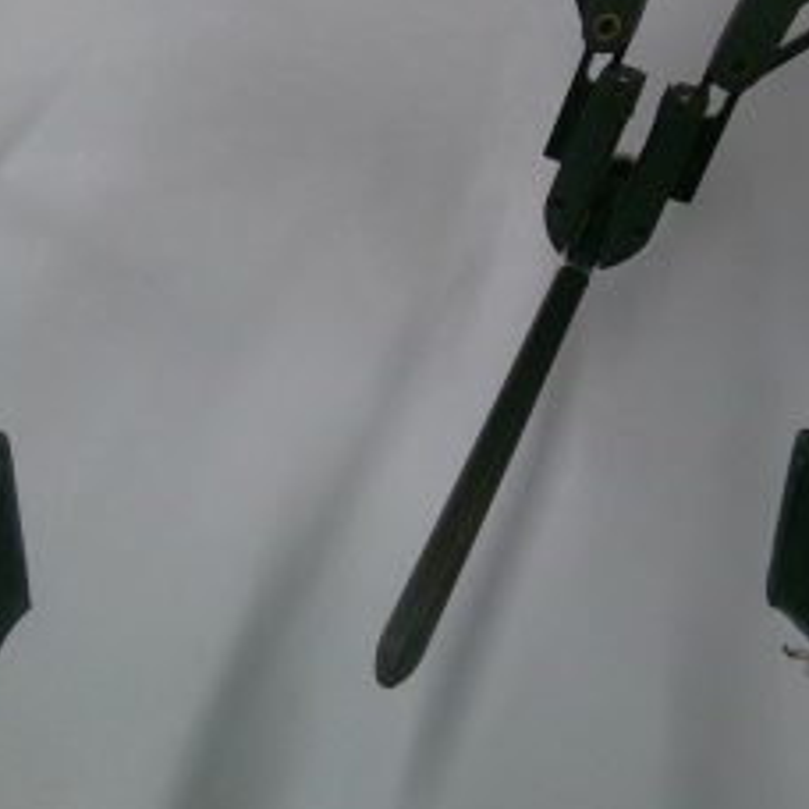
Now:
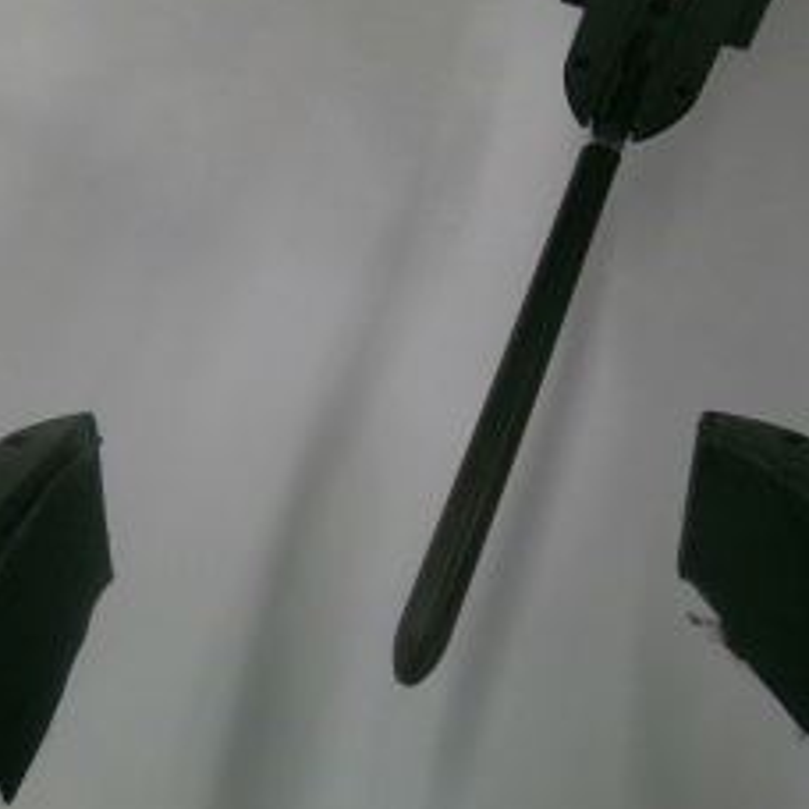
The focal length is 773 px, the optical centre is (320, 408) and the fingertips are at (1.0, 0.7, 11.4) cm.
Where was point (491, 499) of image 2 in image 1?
[467, 538]
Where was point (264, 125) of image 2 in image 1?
[287, 241]
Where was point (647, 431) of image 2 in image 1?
[613, 511]
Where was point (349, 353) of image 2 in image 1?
[351, 436]
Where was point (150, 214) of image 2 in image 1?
[174, 306]
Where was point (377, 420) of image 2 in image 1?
[373, 496]
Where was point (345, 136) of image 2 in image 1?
[361, 255]
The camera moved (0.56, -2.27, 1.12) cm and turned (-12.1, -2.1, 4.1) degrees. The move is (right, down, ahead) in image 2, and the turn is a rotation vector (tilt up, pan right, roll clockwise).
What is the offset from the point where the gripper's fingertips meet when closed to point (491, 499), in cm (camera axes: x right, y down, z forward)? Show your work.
Match in image 1: (467, 538)
Lens distortion: small
Without the rotation = (467, 538) rotated by (12.1, 2.1, -4.1) degrees = (498, 362)
Parallax in y = 362 - 499 = -137 px
Pixels from centre = 362 - 408 = -46 px
Depth = (focal length · move down - pixels from centre · move ahead) / parallax = (773 · (-2.27) - (-46) · 1.12) / (-137) = (-1754.71 - (-51.52)) / (-137) = -1703.19 / (-137) = 12.4 cm
Right of the camera = (x - centre x) · depth / focal length = (491 - 320) · 12.4 / 773 = 2.7 cm
Down from the camera = (y - centre y) · depth / focal length = (499 - 408) · 12.4 / 773 = 1.5 cm
From the fingertips = (right, down, depth) - fingertips = (2.7, 1.5, 12.4) - (1.0, 0.7, 11.4) = (1.7, 0.8, 1.0) cm
Would closing now pinch that exact spot? maybe
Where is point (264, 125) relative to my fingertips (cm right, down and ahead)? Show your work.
Match in image 1: (287, 241)
Lens distortion: small
Without the rotation = (287, 241) rotated by (12.1, 2.1, -4.1) degrees = (295, 62)
Parallax in y = 62 - 125 = -63 px
Pixels from centre = 62 - 408 = -346 px
Depth = (focal length · move down - pixels from centre · move ahead) / parallax = (773 · (-2.27) - (-346) · 1.12) / (-63) = (-1754.71 - (-387.52)) / (-63) = -1367.19 / (-63) = 21.7 cm
Right of the camera = (x - centre x) · depth / focal length = (264 - 320) · 21.7 / 773 = -1.6 cm
Down from the camera = (y - centre y) · depth / focal length = (125 - 408) · 21.7 / 773 = -7.9 cm
From the fingertips = (right, down, depth) - fingertips = (-1.6, -7.9, 21.7) - (1.0, 0.7, 11.4) = (-2.6, -8.6, 10.3) cm
Would closing now pinch that exact spot? no
